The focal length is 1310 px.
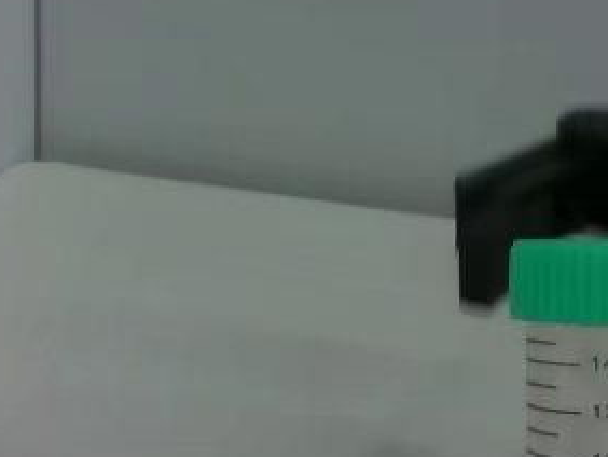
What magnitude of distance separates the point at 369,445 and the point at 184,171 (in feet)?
1.008

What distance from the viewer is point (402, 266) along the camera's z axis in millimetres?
724

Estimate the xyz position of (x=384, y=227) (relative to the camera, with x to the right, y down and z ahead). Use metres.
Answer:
(0.047, -0.001, 0.772)

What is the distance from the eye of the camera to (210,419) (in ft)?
1.854

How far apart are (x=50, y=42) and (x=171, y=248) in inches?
6.70

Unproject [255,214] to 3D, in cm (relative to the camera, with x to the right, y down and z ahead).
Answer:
(-2.8, -0.8, 76.9)

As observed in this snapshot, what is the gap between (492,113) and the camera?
2.552 feet

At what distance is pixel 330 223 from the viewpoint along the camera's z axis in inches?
30.34

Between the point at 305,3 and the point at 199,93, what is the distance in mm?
87

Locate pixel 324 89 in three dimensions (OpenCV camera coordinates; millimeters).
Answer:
(12, -83, 785)

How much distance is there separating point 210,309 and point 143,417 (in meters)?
0.105

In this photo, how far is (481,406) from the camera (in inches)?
23.56

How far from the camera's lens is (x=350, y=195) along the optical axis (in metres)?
0.812

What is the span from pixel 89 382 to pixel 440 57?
306 millimetres

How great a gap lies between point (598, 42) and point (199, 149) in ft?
0.806

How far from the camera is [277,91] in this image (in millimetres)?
790

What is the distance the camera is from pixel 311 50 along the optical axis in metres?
0.776

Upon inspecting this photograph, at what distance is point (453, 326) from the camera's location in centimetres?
66.6
